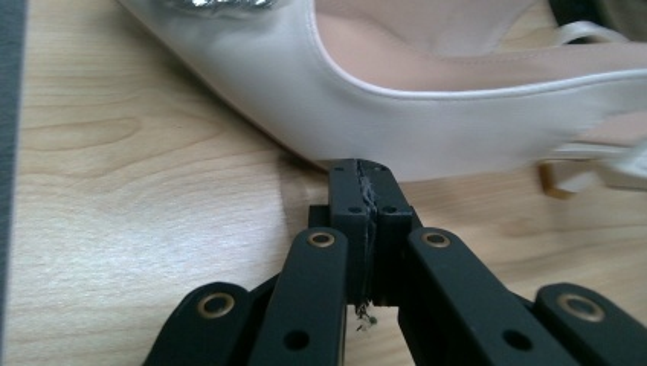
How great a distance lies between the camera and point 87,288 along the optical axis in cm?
8.3

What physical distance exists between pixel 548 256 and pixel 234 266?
0.437ft

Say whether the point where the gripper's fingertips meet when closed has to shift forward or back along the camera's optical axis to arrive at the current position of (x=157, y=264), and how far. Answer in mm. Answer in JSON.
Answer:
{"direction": "back", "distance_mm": 21}

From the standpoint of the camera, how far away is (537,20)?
226 mm

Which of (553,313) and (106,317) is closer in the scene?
(553,313)

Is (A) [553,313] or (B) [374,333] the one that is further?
(B) [374,333]

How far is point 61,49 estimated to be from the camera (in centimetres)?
10.4

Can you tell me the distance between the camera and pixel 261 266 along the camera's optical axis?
0.329 ft

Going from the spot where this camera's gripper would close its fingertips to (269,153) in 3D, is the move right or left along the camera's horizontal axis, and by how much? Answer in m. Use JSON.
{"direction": "left", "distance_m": 0.029}

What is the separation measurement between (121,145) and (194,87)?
3.2 cm

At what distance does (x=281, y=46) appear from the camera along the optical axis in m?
0.092

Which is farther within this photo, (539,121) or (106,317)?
(539,121)

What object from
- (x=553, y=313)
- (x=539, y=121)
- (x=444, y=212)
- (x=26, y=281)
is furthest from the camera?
(x=444, y=212)

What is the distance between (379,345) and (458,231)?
0.057 m

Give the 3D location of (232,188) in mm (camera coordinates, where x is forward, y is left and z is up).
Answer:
(106, 29, -2)

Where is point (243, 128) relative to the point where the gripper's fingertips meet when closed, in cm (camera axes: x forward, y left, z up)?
(0.4, 3.8, 2.1)

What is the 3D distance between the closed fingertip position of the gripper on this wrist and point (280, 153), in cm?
2.9

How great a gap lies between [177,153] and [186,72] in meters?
0.032

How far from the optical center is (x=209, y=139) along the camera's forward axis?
0.110m

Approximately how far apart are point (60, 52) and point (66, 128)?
2.8cm

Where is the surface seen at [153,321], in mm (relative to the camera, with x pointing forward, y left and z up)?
(86, 44, -36)

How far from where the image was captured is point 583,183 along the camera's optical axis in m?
0.154

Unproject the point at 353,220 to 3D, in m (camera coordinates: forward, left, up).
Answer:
(0.077, -0.007, -0.009)

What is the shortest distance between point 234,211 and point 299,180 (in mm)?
25

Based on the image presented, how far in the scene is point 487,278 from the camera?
0.061m

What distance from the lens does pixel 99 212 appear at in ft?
0.297

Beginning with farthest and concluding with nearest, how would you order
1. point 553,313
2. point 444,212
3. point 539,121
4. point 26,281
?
point 444,212 > point 539,121 > point 26,281 > point 553,313
